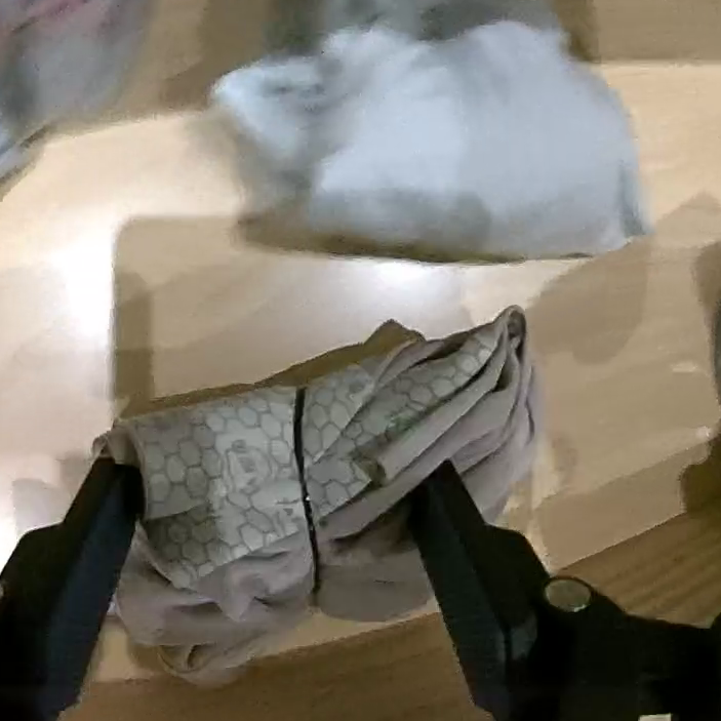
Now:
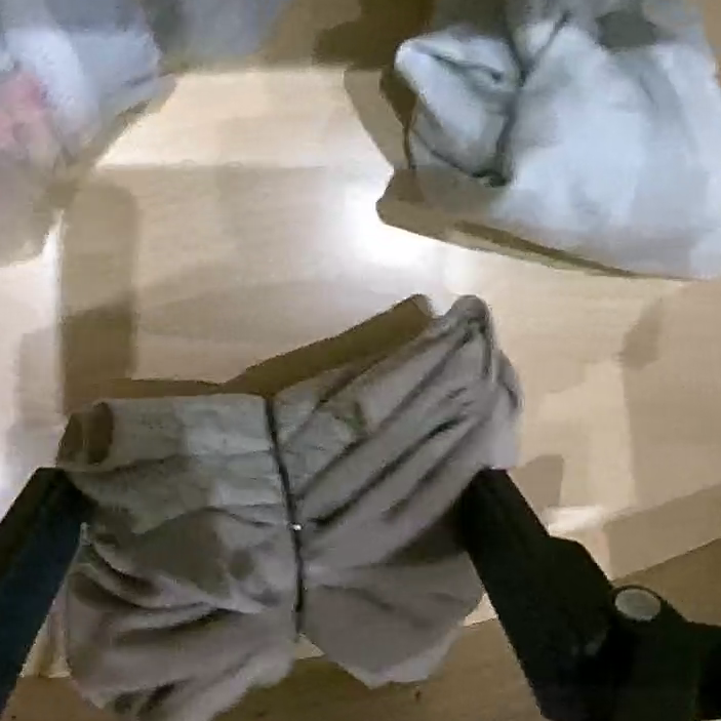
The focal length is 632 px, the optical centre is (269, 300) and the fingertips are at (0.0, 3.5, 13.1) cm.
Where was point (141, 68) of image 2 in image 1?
out of view
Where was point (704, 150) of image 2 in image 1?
[540, 122]
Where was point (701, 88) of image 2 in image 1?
[529, 61]
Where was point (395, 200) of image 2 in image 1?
[250, 222]
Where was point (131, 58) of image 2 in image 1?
out of view
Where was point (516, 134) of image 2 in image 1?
[321, 142]
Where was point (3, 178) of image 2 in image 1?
out of view
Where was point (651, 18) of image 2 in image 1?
[478, 2]
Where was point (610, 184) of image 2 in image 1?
[424, 172]
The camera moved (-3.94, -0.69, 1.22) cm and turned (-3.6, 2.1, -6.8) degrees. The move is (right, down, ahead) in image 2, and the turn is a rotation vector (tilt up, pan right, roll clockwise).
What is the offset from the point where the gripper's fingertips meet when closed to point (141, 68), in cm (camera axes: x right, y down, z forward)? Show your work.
Same point in image 1: out of view, so can't triangulate
Depth ≈ 12.0 cm
Right of the camera ≈ -2.6 cm
Down from the camera ≈ -4.7 cm
Offset = (right, down, depth) − fingertips = (-2.6, -4.7, 12.0) − (0.0, 3.5, 13.1) = (-2.6, -8.2, -1.1) cm
Is that point where the fingertips would close? no
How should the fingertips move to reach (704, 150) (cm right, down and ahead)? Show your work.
Same point in image 1: (540, 122)
Lens distortion: too large to triangulate
Depth ≈ 12.0 cm
Right of the camera ≈ 10.2 cm
Down from the camera ≈ -3.5 cm
Offset = (right, down, depth) − fingertips = (10.2, -3.5, 12.0) − (0.0, 3.5, 13.1) = (10.2, -7.0, -1.1) cm
Is that point where the fingertips would close? no
